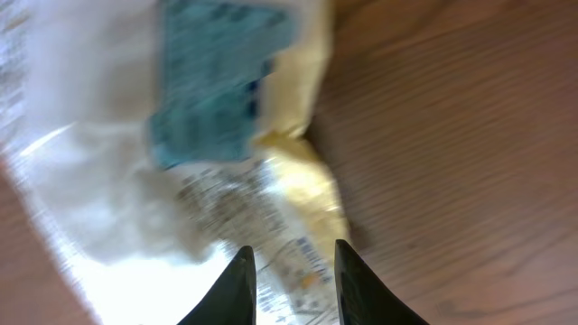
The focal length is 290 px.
the teal packet @ 223,37 distance along gripper axis (m) ... 0.053
end effector aim correction toward the teal packet @ 223,37 (m; use signs: + is right and up) ... [-0.025, +0.068]
